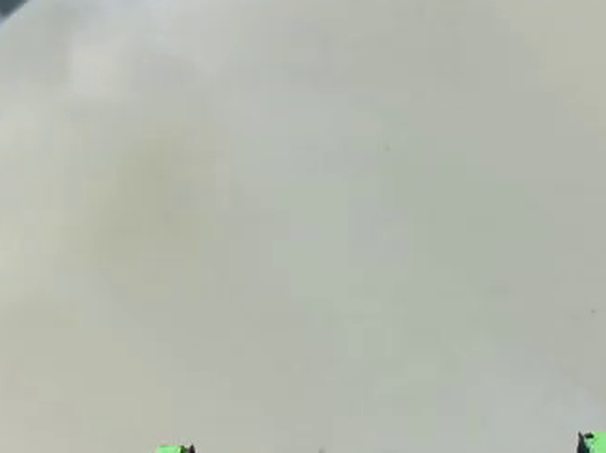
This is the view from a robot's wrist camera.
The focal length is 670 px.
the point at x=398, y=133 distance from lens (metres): 0.408
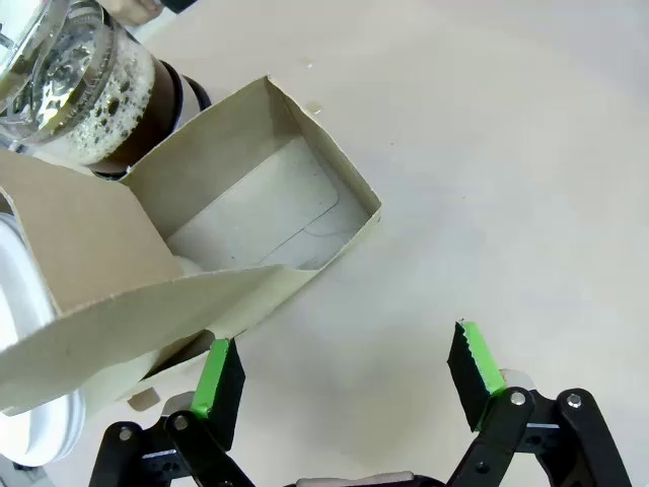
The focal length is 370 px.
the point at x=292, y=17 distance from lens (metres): 0.256
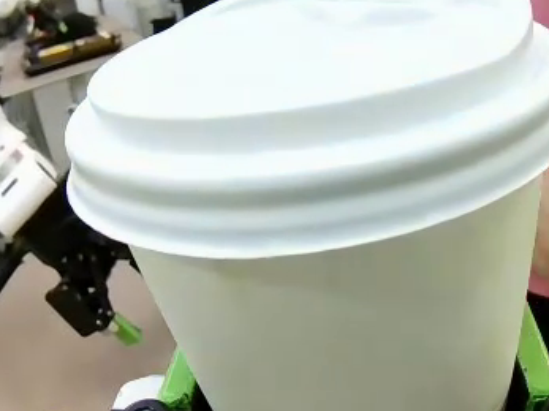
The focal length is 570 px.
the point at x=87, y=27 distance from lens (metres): 2.277
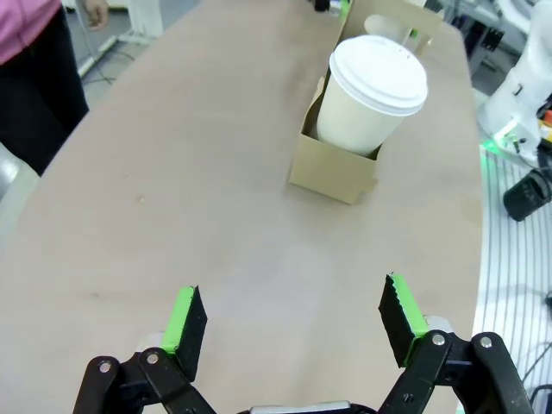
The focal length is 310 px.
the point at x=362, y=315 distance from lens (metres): 0.318
